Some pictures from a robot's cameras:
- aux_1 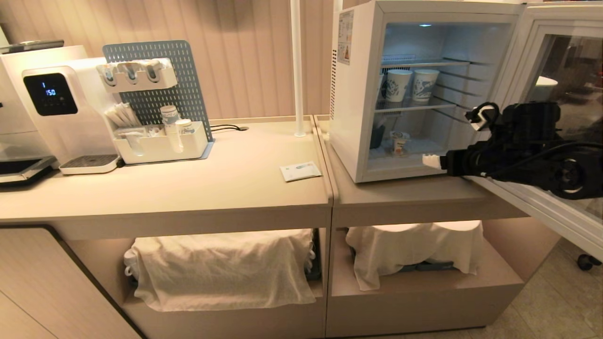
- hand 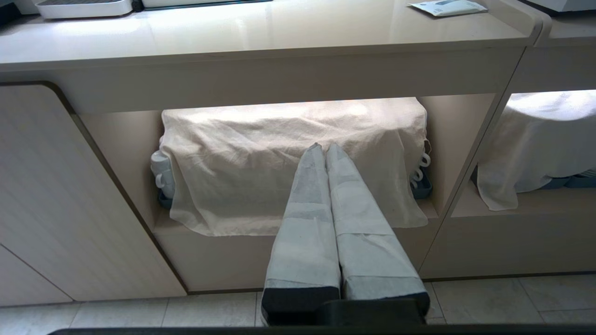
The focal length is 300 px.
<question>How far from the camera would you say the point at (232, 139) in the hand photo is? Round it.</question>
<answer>Around 0.83 m</answer>
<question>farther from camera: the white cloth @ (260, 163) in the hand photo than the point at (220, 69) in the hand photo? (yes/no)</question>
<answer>Yes</answer>
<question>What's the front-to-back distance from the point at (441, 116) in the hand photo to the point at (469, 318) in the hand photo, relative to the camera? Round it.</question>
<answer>Around 0.24 m</answer>
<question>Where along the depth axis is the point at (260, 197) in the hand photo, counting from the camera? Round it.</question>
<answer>Around 0.86 m</answer>
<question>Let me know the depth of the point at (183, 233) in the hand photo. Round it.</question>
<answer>Around 0.85 m</answer>
